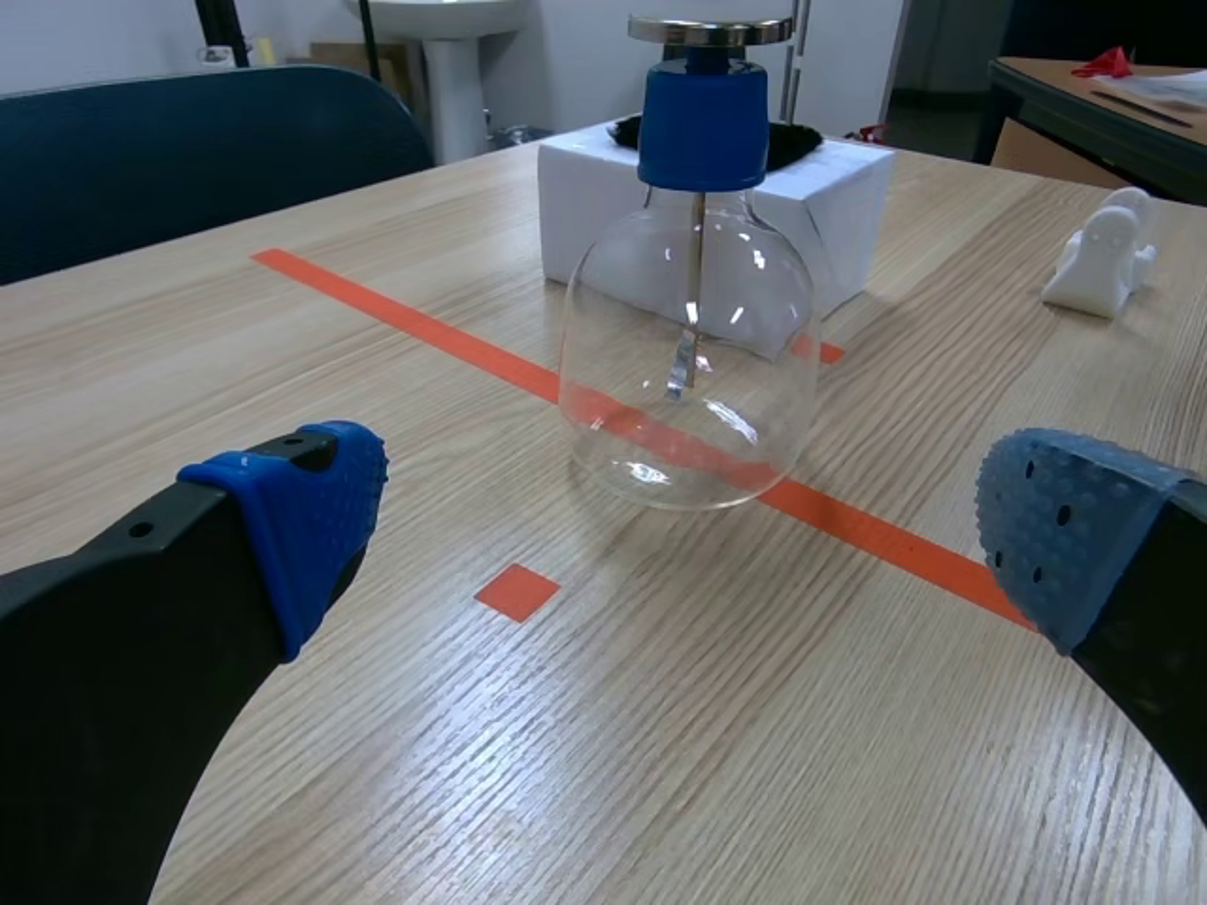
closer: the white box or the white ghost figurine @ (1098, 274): the white box
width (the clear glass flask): 8.4 centimeters
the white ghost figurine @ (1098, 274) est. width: 3.6 centimeters
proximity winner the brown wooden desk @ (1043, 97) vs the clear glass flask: the clear glass flask
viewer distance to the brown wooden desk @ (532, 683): 20.9 centimeters
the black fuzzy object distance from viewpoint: 37.1 centimeters
